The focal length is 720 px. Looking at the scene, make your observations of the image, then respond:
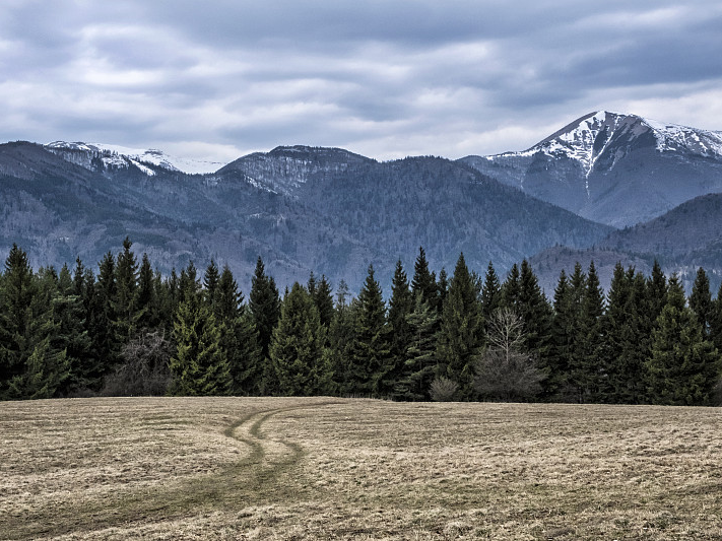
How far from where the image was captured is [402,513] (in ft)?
67.1

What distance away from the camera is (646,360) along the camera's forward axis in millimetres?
79996

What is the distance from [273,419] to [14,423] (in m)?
15.1

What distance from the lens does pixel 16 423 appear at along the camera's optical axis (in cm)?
4153

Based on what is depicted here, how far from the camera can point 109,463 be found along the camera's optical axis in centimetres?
3017

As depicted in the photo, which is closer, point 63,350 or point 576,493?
point 576,493

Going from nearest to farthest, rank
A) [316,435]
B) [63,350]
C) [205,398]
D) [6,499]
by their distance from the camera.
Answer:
[6,499]
[316,435]
[205,398]
[63,350]

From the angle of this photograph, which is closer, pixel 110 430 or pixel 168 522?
pixel 168 522

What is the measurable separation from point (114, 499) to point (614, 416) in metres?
29.8

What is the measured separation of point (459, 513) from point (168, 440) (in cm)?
2000

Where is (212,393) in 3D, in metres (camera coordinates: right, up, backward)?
(-15.72, -13.03, -76.57)

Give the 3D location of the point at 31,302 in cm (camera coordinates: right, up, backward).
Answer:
(-3356, -332, -7355)

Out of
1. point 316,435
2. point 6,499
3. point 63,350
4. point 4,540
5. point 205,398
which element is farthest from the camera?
point 63,350

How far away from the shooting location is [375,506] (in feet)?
70.7

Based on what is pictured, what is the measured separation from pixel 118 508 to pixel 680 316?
67.5 meters

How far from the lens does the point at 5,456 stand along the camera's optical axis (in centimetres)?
3130

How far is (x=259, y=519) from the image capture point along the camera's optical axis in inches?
811

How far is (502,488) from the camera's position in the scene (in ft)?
75.1

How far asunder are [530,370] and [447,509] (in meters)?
58.7

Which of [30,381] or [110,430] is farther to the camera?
[30,381]

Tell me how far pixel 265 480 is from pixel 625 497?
12693mm

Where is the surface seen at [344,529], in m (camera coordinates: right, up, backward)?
(-0.43, -6.79, -18.98)

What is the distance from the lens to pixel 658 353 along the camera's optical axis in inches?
2975
